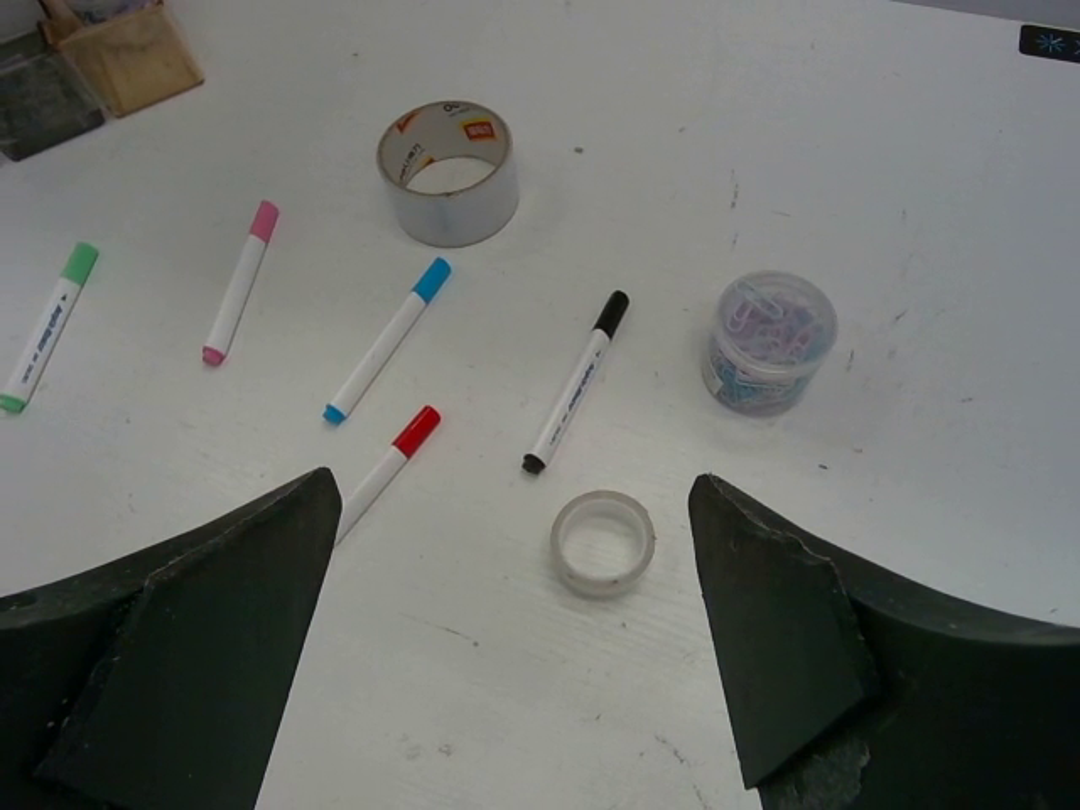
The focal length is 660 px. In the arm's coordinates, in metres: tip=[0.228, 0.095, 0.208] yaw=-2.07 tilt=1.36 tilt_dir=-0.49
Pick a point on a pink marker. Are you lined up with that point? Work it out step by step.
Pink marker: at (220, 341)
Going straight down, the gripper lands at: (559, 630)
Error right in the picture ≈ -0.202 m
Error up in the picture ≈ 0.166 m
Picture right, in the arm's axes = (cos(yaw), sin(yaw)) = (cos(-2.07), sin(-2.07)) = (-0.479, -0.878)
Picture up, in the arm's axes = (-sin(yaw), cos(yaw)) = (0.878, -0.479)
Move = error right × picture right + error up × picture up = -0.202 × (-0.479, -0.878) + 0.166 × (0.878, -0.479) = (0.243, 0.098) m
Target = tip + move = (0.228, 0.095) + (0.243, 0.098) = (0.471, 0.193) m
Length of the move = √(0.243² + 0.098²) = 0.262 m
Lined up (within 0.02 m)? 0.262 ≥ 0.02, so no
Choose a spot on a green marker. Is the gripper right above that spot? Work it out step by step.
Green marker: at (21, 387)
Going straight down, the gripper lands at: (559, 630)
Error right in the picture ≈ -0.323 m
Error up in the picture ≈ 0.139 m
Picture right, in the arm's axes = (cos(yaw), sin(yaw)) = (cos(-2.07), sin(-2.07)) = (-0.479, -0.878)
Picture up, in the arm's axes = (-sin(yaw), cos(yaw)) = (0.878, -0.479)
Move = error right × picture right + error up × picture up = -0.323 × (-0.479, -0.878) + 0.139 × (0.878, -0.479) = (0.277, 0.217) m
Target = tip + move = (0.228, 0.095) + (0.277, 0.217) = (0.505, 0.312) m
Length of the move = √(0.277² + 0.217²) = 0.352 m
Lined up (within 0.02 m)? 0.352 ≥ 0.02, so no
